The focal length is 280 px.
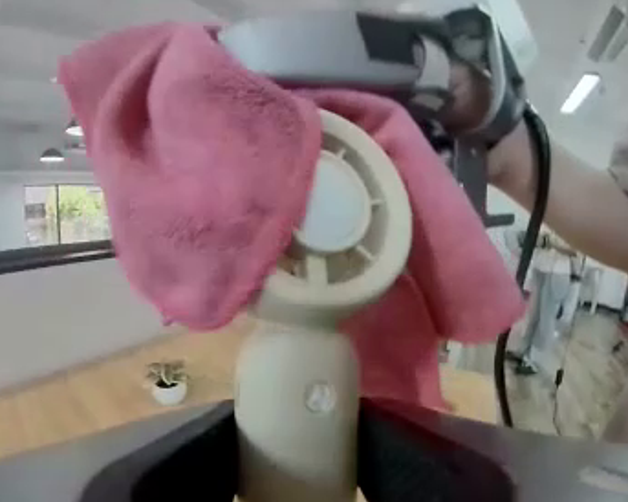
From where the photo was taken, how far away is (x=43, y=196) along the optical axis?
4605mm

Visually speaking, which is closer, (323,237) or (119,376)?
(323,237)

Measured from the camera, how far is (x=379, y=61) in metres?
0.09

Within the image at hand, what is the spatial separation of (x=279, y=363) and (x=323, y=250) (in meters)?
0.04

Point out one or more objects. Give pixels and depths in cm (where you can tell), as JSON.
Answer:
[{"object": "small cream fan", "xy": [326, 244], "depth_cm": 7.6}, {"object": "pink cloth", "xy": [189, 174]}]

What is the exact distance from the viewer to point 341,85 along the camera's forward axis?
93 millimetres

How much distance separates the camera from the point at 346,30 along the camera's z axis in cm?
8.5

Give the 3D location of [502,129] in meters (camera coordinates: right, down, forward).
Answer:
(0.102, -0.067, 0.129)

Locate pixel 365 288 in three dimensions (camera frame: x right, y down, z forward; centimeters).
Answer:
(1.4, 1.0, 7.6)

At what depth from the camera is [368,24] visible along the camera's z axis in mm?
87

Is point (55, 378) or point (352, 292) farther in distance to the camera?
point (55, 378)

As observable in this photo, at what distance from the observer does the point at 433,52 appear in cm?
10.2

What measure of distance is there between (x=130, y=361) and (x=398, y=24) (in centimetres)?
73.4

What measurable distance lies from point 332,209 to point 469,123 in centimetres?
10.8

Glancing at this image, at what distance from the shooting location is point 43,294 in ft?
1.39

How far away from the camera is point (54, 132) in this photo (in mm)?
4090

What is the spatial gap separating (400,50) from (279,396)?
0.13m

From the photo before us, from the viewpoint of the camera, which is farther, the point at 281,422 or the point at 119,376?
the point at 119,376
